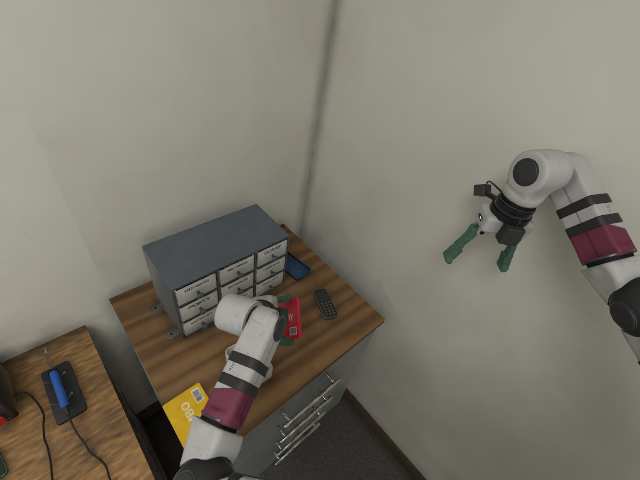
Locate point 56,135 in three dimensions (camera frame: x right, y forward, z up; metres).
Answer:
(-0.490, 0.614, 0.194)

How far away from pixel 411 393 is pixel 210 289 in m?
0.858

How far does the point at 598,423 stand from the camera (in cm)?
74.1

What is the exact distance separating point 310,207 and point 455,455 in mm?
1029

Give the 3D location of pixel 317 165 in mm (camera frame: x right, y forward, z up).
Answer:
(-9, 1132, 255)

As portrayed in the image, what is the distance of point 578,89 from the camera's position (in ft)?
1.812

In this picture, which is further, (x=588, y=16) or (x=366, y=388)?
(x=366, y=388)

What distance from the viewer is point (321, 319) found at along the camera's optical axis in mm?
981

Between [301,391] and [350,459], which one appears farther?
[350,459]

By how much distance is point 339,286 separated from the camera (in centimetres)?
108.2

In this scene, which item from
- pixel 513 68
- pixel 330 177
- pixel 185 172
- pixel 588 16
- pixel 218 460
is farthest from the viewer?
pixel 330 177

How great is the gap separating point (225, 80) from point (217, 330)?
63.7 centimetres

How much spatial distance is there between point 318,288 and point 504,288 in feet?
1.722

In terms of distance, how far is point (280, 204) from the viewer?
1.183 meters

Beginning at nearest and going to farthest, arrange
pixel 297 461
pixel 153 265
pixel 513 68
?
pixel 513 68
pixel 153 265
pixel 297 461

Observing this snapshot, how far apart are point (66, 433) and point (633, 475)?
1259mm

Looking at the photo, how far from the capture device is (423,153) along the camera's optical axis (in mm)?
813

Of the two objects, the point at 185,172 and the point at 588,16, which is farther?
the point at 185,172

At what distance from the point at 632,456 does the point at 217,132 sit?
1198 millimetres

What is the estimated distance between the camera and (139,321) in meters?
0.888

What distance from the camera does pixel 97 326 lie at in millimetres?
956

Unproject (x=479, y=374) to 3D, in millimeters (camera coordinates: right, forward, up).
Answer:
(457, 946, -385)

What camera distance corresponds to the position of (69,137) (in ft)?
2.066
